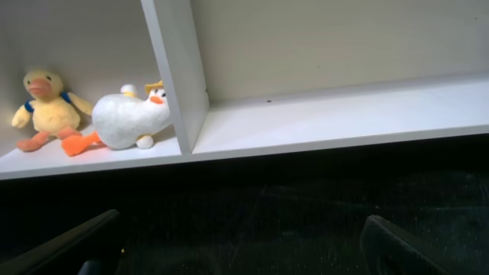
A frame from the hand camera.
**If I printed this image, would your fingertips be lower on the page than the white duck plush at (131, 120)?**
yes

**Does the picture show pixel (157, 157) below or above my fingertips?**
above

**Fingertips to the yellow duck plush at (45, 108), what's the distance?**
0.439 m

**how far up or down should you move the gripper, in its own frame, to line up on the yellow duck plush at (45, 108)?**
down: 0.069 m

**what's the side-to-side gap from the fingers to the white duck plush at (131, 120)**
left: 0.152 m

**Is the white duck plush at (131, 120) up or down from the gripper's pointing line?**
down

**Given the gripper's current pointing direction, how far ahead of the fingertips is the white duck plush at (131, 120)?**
0.226 m

